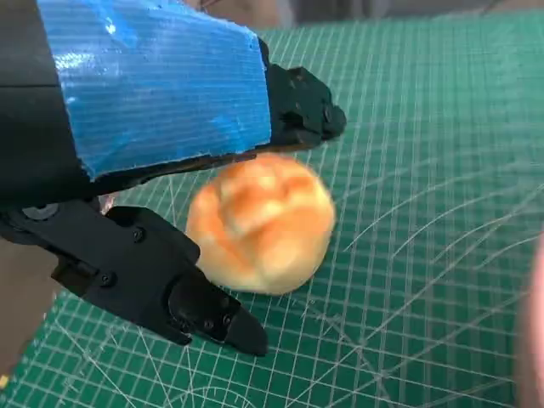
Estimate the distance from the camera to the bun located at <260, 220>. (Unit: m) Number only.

0.149

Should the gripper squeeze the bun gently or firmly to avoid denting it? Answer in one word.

Gently

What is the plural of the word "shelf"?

The plural of "shelf" is "shelves".

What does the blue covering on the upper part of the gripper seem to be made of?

It seems to be made of adhesive tape.

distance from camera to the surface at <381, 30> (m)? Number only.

0.279

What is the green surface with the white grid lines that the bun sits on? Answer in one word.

Mat

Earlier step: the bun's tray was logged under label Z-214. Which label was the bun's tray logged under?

Label Z-214

